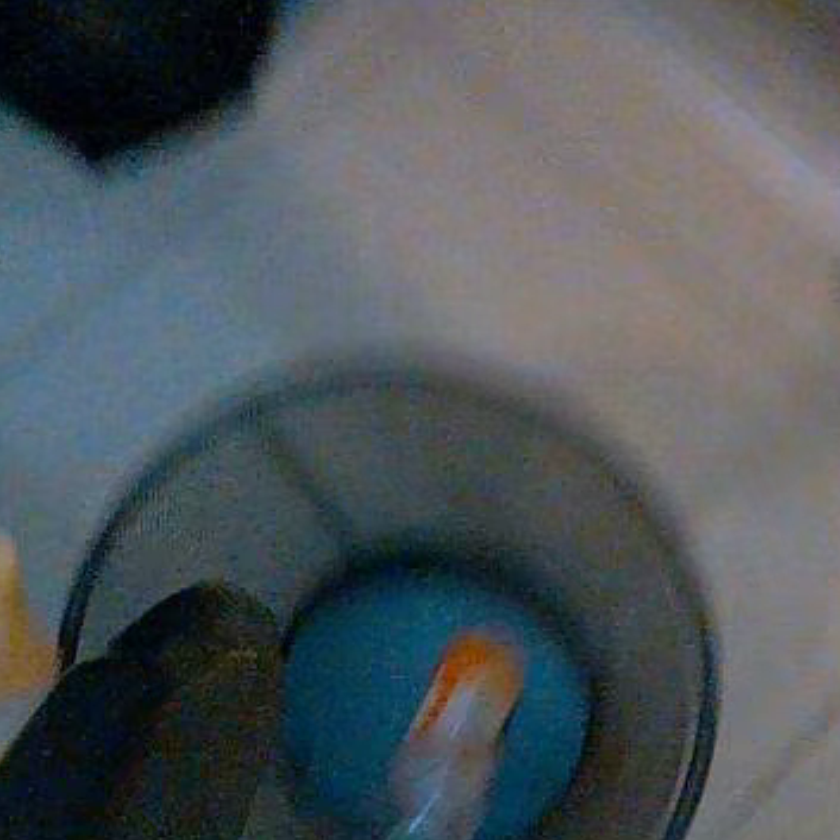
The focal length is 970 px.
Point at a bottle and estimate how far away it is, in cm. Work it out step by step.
Position in the image: (453, 746)
Opposite edges: (396, 759), (490, 786)
Apparent size = √((490 − 396)² + (786 − 759)²) = 98 px
Actual size ≈ 5.7 cm
Distance from the camera = focal length × actual size / apparent size = 970 × 5.7 / 98 = 56.4 cm
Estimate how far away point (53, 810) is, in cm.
6.5
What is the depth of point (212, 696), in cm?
8.3
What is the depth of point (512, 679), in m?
0.567
